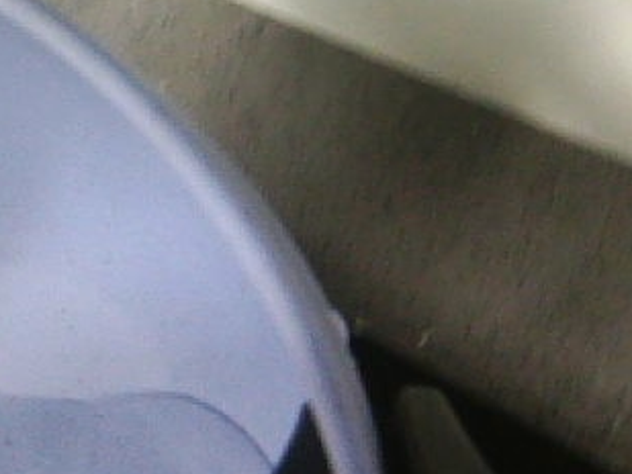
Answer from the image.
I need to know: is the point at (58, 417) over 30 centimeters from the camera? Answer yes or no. no
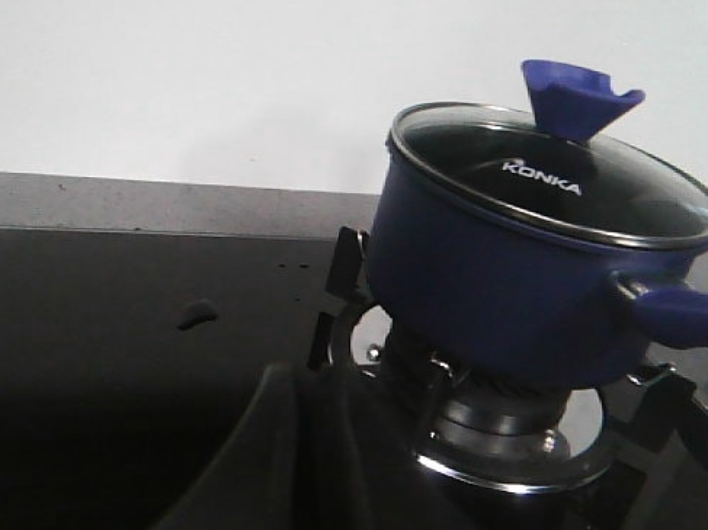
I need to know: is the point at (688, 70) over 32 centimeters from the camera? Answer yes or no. yes
